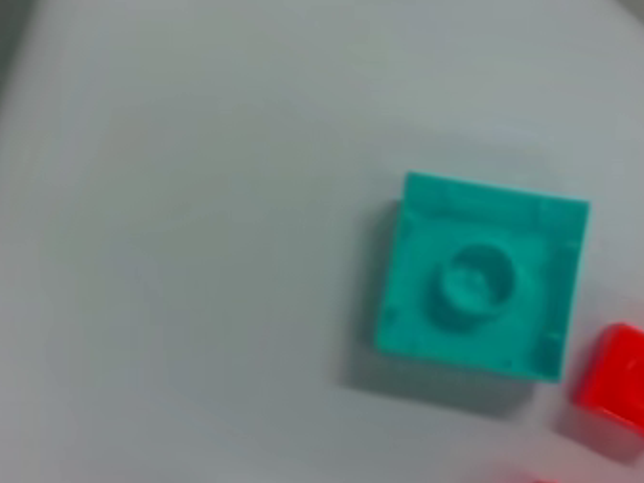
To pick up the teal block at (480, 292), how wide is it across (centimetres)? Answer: roughly 3.2cm
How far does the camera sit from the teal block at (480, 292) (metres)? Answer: roughly 0.204m
